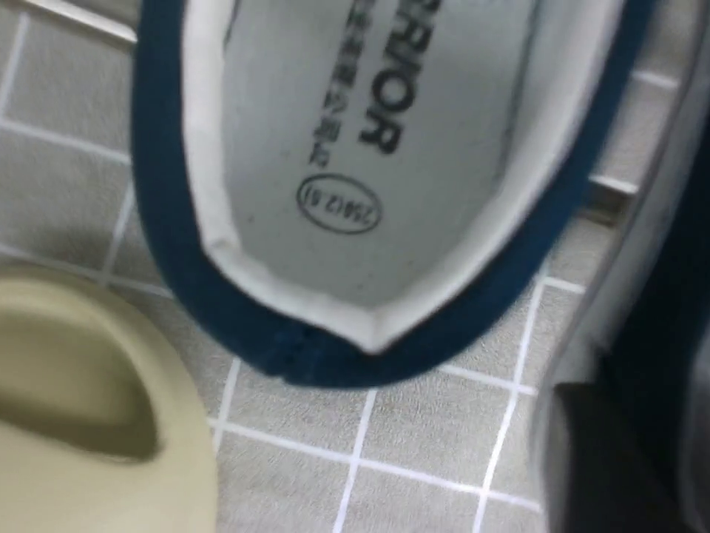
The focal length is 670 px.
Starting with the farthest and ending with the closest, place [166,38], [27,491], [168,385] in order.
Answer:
[168,385]
[27,491]
[166,38]

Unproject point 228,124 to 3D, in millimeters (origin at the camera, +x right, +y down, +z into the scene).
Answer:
(-18, -20, 96)

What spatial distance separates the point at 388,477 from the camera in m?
0.232

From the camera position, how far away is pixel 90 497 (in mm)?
185

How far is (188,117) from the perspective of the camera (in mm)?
91

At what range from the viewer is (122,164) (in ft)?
0.762

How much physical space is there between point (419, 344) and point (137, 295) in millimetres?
162

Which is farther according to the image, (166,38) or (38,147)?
(38,147)

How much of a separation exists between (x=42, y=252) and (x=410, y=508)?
15.4cm

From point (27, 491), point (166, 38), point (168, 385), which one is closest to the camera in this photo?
point (166, 38)

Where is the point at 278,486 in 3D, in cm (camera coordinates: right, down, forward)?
(-2.6, 7.6, 23.1)

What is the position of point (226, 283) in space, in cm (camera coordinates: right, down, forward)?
(-1.7, 0.2, 9.0)

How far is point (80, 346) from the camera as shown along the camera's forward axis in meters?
0.215

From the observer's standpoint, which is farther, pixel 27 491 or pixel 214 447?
pixel 214 447

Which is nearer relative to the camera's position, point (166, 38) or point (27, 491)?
point (166, 38)

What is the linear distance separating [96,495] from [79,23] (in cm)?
15.6

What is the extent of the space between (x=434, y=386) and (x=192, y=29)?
0.168 meters

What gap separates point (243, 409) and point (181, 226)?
0.150m

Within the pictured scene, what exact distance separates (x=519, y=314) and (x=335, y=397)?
7.1 cm

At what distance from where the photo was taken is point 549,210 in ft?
0.316

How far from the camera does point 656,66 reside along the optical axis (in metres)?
0.238

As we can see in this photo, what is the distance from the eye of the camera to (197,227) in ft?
0.298

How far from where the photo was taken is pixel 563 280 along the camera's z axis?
23.6cm
